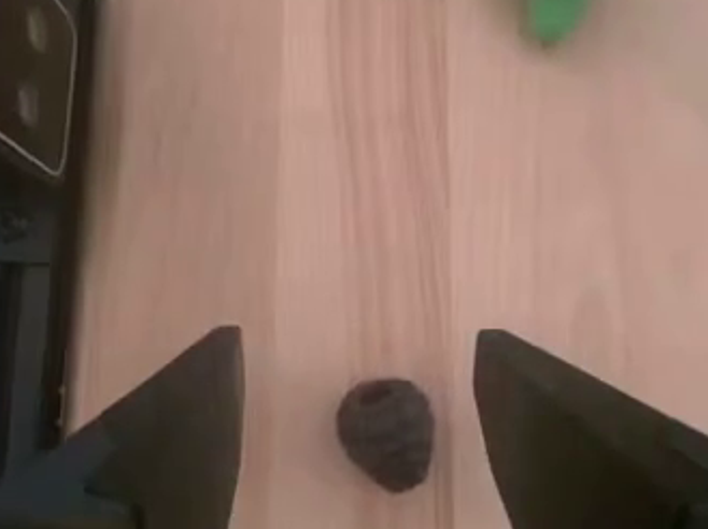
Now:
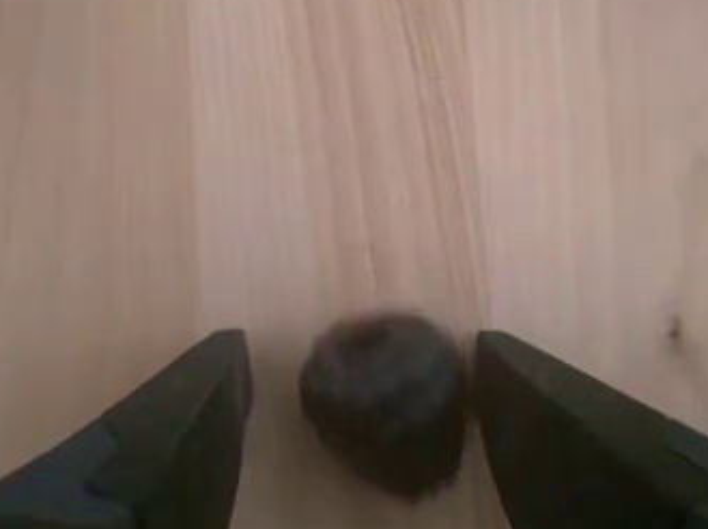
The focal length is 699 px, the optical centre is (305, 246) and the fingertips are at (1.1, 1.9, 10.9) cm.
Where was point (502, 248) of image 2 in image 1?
[462, 344]
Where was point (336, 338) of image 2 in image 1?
[358, 392]
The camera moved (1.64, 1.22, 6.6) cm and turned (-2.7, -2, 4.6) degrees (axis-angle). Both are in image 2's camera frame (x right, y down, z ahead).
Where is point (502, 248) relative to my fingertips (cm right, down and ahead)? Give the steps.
Match in image 1: (462, 344)
Lens distortion: small
With the camera's turn undone = (462, 344) rotated by (2.7, 2, -4.6) degrees = (493, 297)
Parallax in y = 297 - 248 = 49 px
Pixels from centre = 297 - 246 = 51 px
Depth = (focal length · move down - pixels from centre · move ahead) / parallax = (699 · 1.22 - 51 · 6.6) / 49 = (852.78 - 336.6) / 49 = 516.18 / 49 = 10.5 cm
Right of the camera = (x - centre x) · depth / focal length = (502 - 305) · 10.5 / 699 = 3.0 cm
Down from the camera = (y - centre y) · depth / focal length = (248 - 246) · 10.5 / 699 = 0.0 cm
Offset = (right, down, depth) - fingertips = (3.0, 0.0, 10.5) - (1.1, 1.9, 10.9) = (1.9, -1.9, -0.4) cm
Would the fingertips close on that exact spot? no
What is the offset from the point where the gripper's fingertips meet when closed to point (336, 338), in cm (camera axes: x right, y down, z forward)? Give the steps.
Match in image 1: (358, 392)
Lens distortion: small
With the camera's turn undone = (358, 392) rotated by (2.7, 2, -4.6) degrees = (392, 353)
Parallax in x = 392 - 336 = 56 px
Pixels from centre = 392 - 305 = 87 px
Depth = (focal length · move right - pixels from centre · move ahead) / parallax = (699 · 1.64 - 87 · 6.6) / 56 = (1146.36 - 574.2) / 56 = 572.16 / 56 = 10.2 cm
Right of the camera = (x - centre x) · depth / focal length = (336 - 305) · 10.2 / 699 = 0.5 cm
Down from the camera = (y - centre y) · depth / focal length = (338 - 246) · 10.2 / 699 = 1.3 cm
Offset = (right, down, depth) - fingertips = (0.5, 1.3, 10.2) - (1.1, 1.9, 10.9) = (-0.6, -0.6, -0.7) cm
Would the fingertips close on that exact spot? yes
